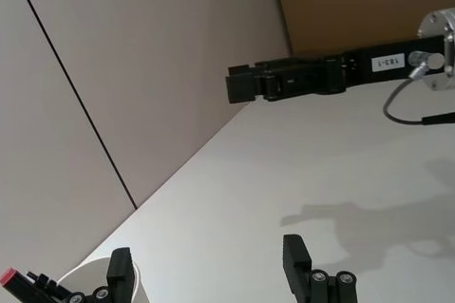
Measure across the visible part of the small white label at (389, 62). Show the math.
Physical span ~ 2.0 cm
Endpoints: (372, 65), (403, 60)
Span in the image = sqrt((403 - 372)**2 + (65 - 60)**2) = 31 px
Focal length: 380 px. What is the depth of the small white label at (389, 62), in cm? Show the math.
Distance = focal length * physical span / span in the image = 380 * 2.0 / 31 = 24.5 cm
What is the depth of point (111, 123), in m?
0.56
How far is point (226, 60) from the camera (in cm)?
75.3
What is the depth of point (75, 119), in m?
0.51
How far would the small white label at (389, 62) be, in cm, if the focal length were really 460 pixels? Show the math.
Distance = focal length * physical span / span in the image = 460 * 2.0 / 31 = 29.7 cm
